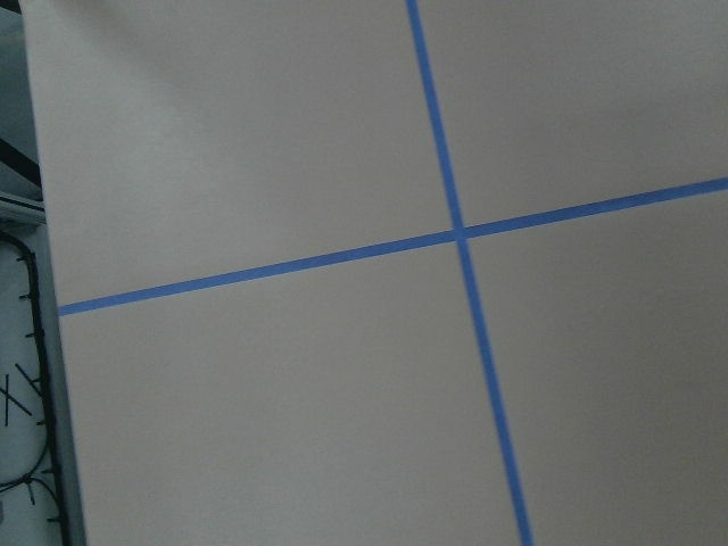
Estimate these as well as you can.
(1) What is the distance between the spot at (429,317) and the spot at (152,364), measured point to point? In cm, please.
Solution: 26.1
(2) Tell me how far into the scene the spot at (239,437) sits, measured from the camera. In cm, please.
Solution: 47.6
(3) From where this photo was taken, how far away is the spot at (362,121)? In cm, please.
Solution: 47.7
(4) Find the depth of the spot at (419,374). In cm, please.
Solution: 45.2
(5) Along the viewing direction, how far away is the spot at (152,364)? In cm, please.
Solution: 49.6
(6) camera to the spot at (157,84) distance pls
In cm, please.
Solution: 51.6
